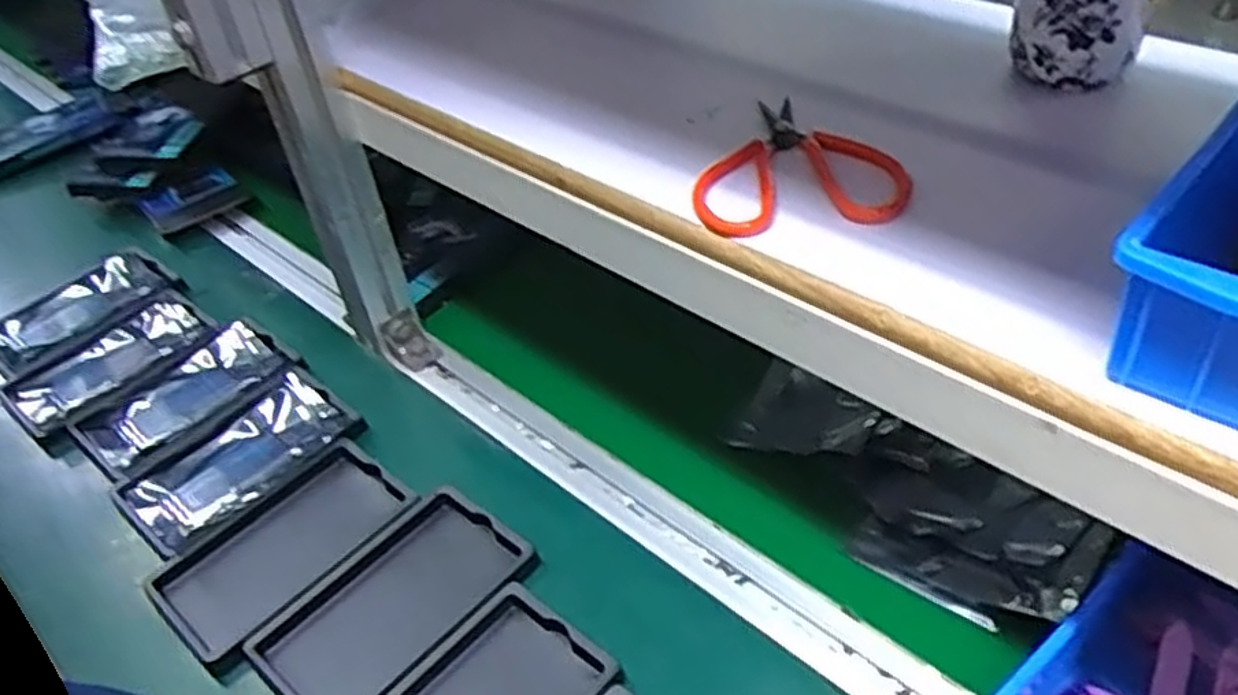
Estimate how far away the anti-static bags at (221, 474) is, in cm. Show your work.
Opposite edges: (138, 533), (333, 395)
True size ≈ 17.2 cm
Size in pixels = sqrt((333 - 138)^2 + (533 - 395)^2) = 239 px
Focal length ≈ 970 px
Depth = focal length * true size / size in pixels = 970 * 17.2 / 239 = 69.8 cm
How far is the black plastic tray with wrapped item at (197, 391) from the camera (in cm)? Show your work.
Opposite edges: (92, 460), (271, 336)
True size ≈ 16.9 cm
Size in pixels = sqrt((271 - 92)^2 + (460 - 336)^2) = 218 px
Depth = focal length * true size / size in pixels = 970 * 16.9 / 218 = 75.2 cm
